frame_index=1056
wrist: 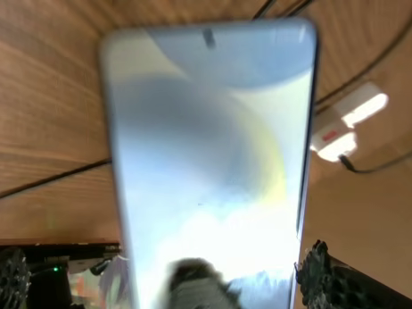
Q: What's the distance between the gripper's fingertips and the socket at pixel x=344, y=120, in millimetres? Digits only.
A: 372
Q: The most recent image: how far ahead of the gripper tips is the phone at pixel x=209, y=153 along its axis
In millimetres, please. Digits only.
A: 26
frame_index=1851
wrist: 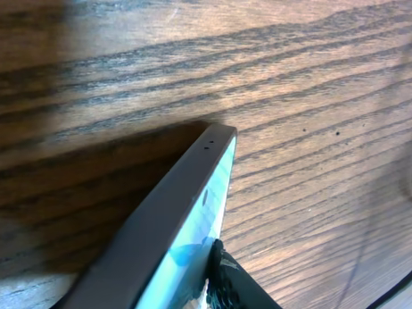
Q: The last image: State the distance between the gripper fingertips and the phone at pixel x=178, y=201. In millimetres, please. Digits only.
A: 38
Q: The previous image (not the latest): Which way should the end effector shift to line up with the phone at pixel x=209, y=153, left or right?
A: right
